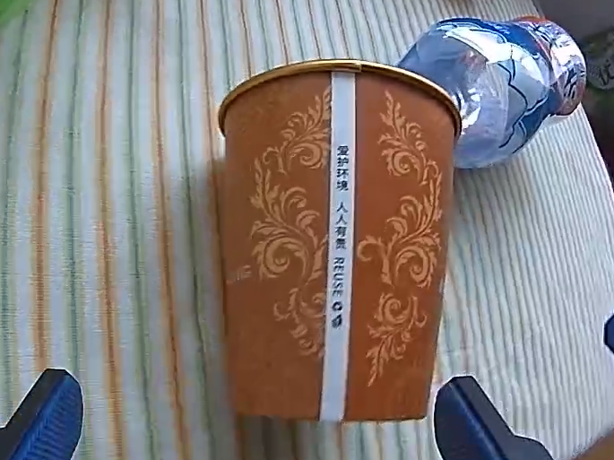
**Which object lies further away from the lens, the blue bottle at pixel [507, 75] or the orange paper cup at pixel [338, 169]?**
the blue bottle

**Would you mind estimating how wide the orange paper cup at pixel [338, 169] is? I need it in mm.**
57 millimeters

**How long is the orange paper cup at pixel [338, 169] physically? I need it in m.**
0.084 meters

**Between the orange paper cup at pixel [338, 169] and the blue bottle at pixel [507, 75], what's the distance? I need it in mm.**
107 millimeters

